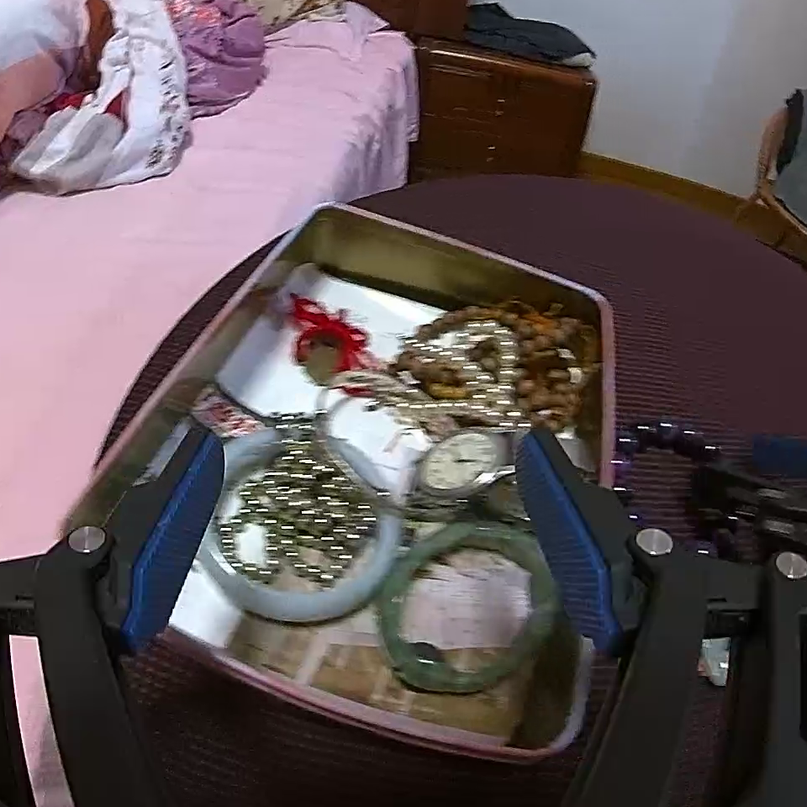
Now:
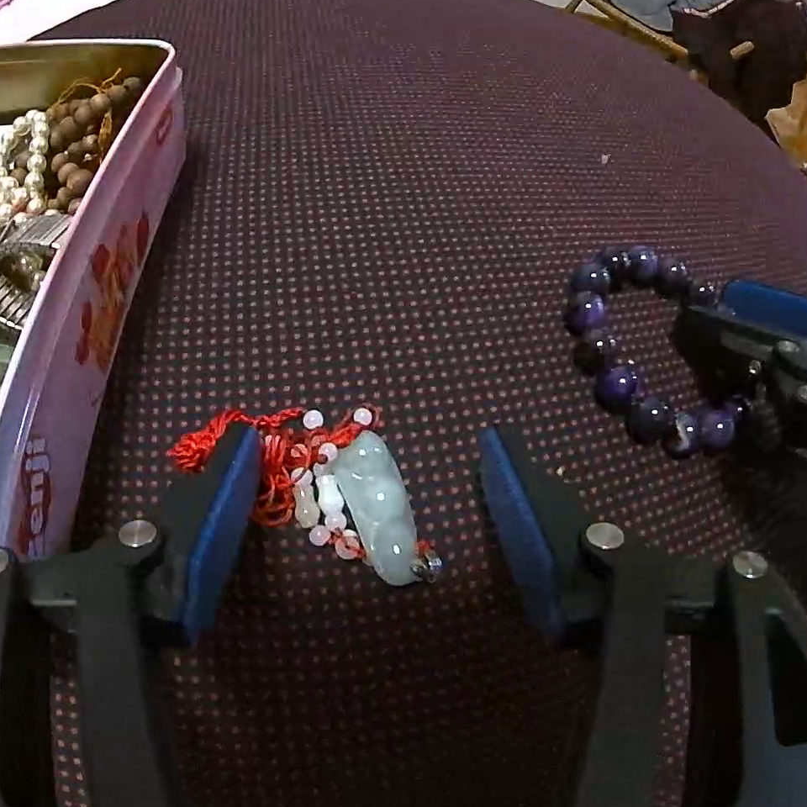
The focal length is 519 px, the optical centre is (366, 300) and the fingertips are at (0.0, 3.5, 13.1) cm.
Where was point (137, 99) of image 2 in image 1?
[587, 344]
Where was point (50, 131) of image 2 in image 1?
[515, 348]
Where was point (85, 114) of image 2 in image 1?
[545, 343]
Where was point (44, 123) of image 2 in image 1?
[510, 339]
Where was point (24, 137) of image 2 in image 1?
[483, 343]
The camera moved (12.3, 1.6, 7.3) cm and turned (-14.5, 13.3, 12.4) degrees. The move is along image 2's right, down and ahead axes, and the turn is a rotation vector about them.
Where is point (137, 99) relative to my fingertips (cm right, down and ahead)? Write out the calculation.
Match in image 1: (587, 344)
Lens distortion: too large to triangulate
Depth by eye ≈ 17.0 cm
Right of the camera ≈ -8.6 cm
Down from the camera ≈ -7.5 cm
From the fingertips = (right, down, depth) - fingertips = (-8.6, -7.5, 17.0) - (0.0, 3.5, 13.1) = (-8.6, -11.0, 3.9) cm
Would the fingertips close on that exact spot? no
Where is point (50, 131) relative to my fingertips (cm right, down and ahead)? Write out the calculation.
Match in image 1: (515, 348)
Lens distortion: too large to triangulate
Depth by eye ≈ 15.5 cm
Right of the camera ≈ -11.5 cm
Down from the camera ≈ -6.1 cm
From the fingertips = (right, down, depth) - fingertips = (-11.5, -6.1, 15.5) - (0.0, 3.5, 13.1) = (-11.5, -9.6, 2.4) cm
Would the fingertips close on that exact spot? no
